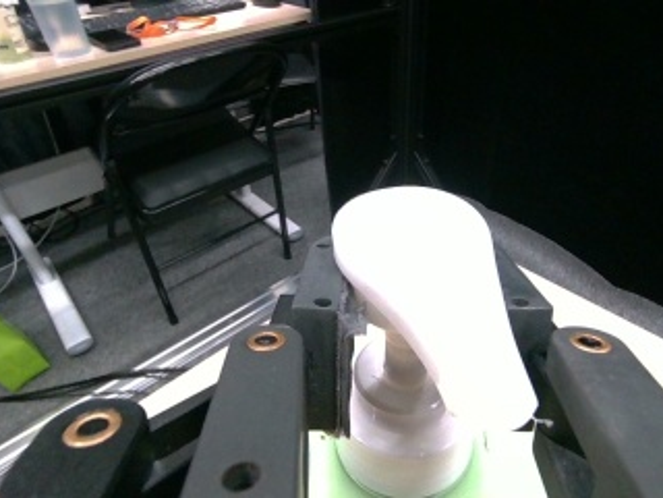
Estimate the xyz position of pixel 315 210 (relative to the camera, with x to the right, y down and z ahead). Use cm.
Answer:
(-5.8, -15.2, 179.5)

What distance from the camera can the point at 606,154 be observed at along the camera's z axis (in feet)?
3.546

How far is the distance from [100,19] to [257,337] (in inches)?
54.01

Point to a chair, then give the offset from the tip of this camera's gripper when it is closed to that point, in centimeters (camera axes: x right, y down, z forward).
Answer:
(193, 156), offset (-38.7, -25.6, 112.9)

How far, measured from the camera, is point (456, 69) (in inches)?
50.25

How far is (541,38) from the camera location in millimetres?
1059

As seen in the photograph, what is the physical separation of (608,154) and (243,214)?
1.252m

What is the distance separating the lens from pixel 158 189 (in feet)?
3.752

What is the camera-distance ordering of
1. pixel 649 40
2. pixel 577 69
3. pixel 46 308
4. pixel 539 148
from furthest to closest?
1. pixel 46 308
2. pixel 539 148
3. pixel 577 69
4. pixel 649 40

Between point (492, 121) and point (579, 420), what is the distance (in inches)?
53.04

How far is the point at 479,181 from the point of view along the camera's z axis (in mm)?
1421

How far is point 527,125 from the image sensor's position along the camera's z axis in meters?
1.202

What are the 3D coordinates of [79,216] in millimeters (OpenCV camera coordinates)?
(-969, -124, 1801)

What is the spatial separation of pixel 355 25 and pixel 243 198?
843 millimetres

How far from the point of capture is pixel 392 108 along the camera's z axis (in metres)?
1.400

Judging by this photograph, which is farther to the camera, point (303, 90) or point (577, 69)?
point (303, 90)

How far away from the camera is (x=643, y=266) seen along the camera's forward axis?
3.810 ft

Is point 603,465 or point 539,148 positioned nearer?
point 603,465
